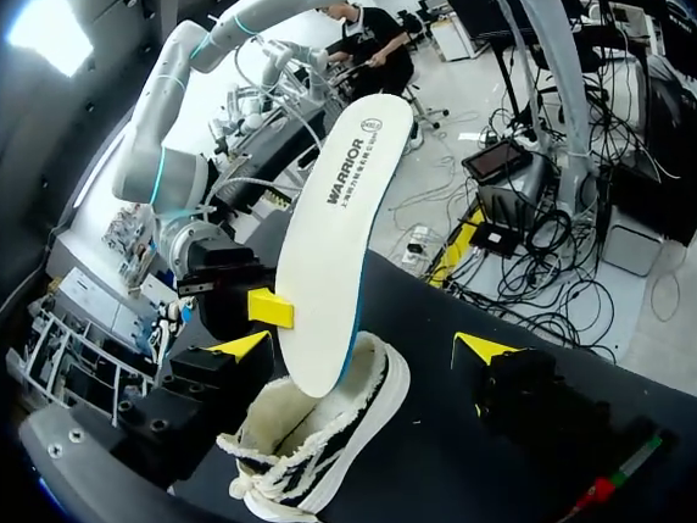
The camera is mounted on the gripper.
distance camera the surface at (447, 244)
1.17 m.
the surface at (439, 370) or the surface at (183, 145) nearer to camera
The surface at (439, 370).
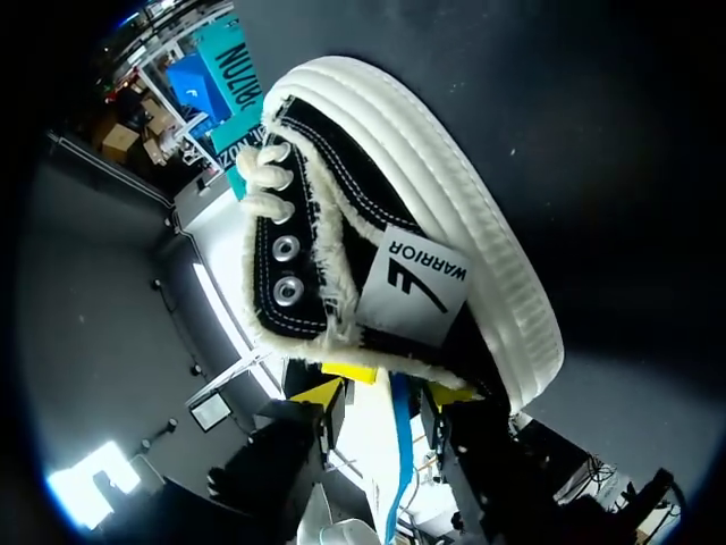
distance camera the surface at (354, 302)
0.08 m.
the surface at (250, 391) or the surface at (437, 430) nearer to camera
The surface at (437, 430).
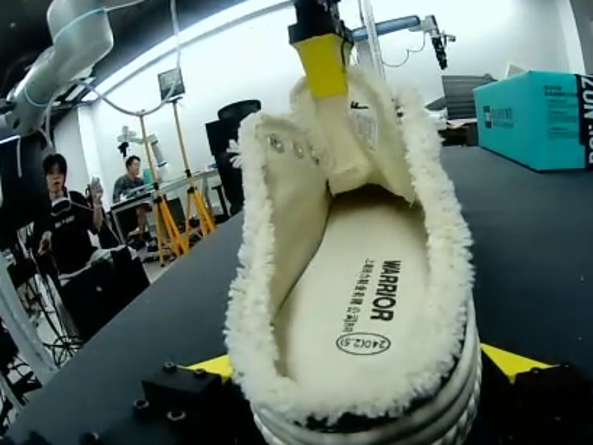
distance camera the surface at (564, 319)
0.09 m.
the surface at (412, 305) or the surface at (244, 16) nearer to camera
The surface at (412, 305).
